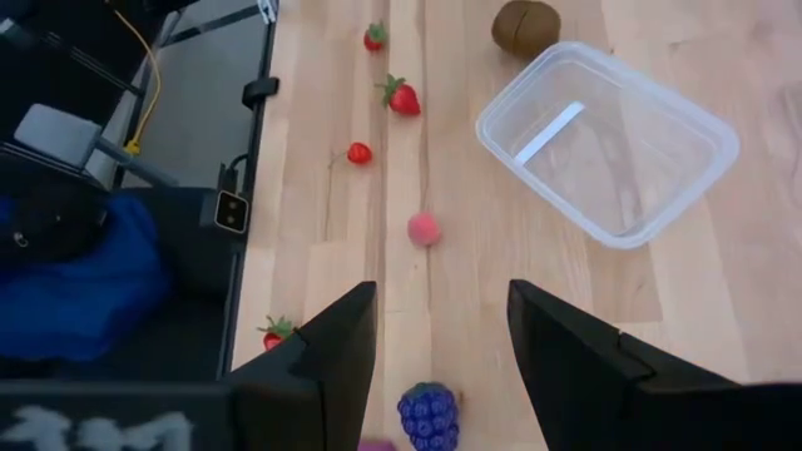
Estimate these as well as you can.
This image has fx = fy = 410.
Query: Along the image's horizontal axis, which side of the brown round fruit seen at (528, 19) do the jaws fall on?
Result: left
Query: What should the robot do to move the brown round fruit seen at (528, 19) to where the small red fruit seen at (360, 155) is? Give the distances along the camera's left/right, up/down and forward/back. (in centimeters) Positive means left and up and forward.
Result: 16.6, -12.0, 5.9
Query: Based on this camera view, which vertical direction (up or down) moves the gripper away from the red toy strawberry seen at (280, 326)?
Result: up
